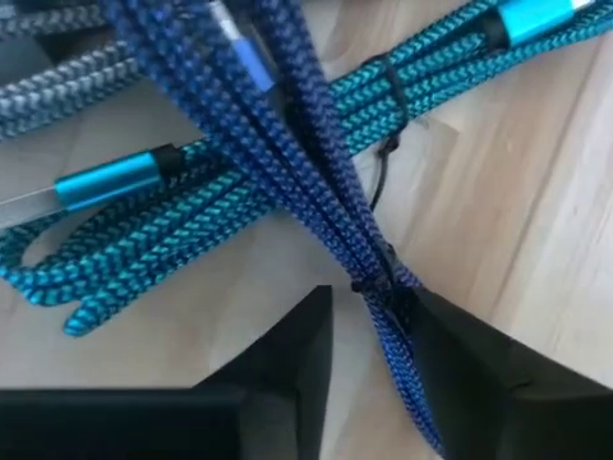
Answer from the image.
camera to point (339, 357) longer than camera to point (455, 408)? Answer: Yes
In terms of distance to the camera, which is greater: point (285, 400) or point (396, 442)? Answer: point (396, 442)
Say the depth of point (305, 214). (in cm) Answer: 8.7
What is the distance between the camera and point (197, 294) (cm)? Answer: 10.3
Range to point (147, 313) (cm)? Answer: 10.1
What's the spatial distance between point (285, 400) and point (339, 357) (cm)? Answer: 6.6
